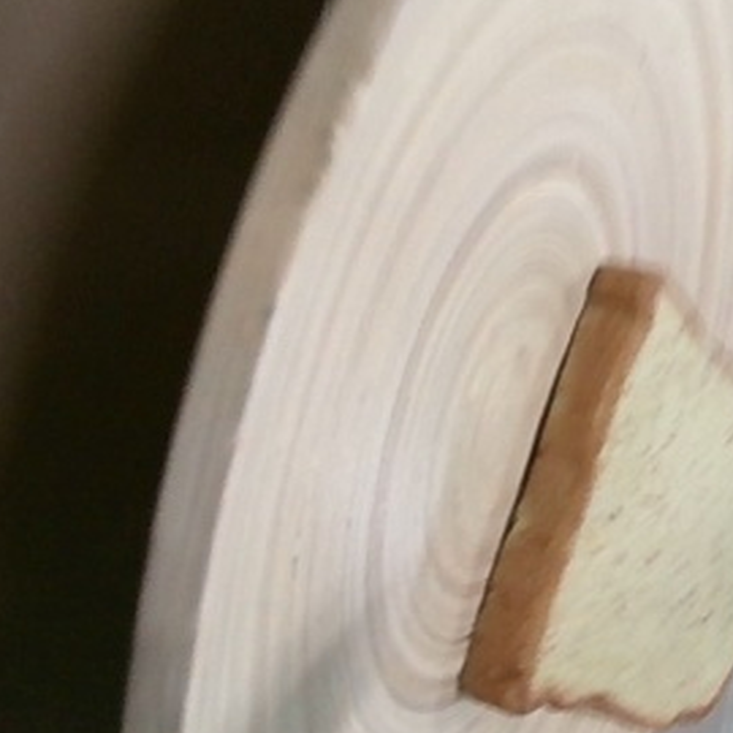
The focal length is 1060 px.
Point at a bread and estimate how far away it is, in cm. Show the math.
Location: (647, 511)
Edges: (583, 710), (710, 340)
Apparent size = √((710 − 583)² + (710 − 340)²) = 391 px
True size ≈ 10.1 cm
Distance from the camera = focal length × true size / apparent size = 1060 × 10.1 / 391 = 27.4 cm
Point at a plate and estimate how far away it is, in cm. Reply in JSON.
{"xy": [452, 403], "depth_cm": 20.9}
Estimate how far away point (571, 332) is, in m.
0.25
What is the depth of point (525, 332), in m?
0.23
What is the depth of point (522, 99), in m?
0.19
